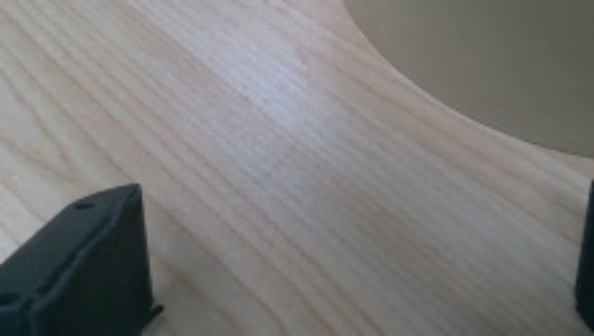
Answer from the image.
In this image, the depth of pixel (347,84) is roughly 12.6 cm.
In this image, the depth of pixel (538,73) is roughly 10.1 cm.
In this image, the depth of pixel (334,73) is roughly 12.8 cm.
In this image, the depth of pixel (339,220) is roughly 11.0 cm.
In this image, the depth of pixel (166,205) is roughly 11.3 cm.
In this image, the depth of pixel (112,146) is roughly 12.0 cm.
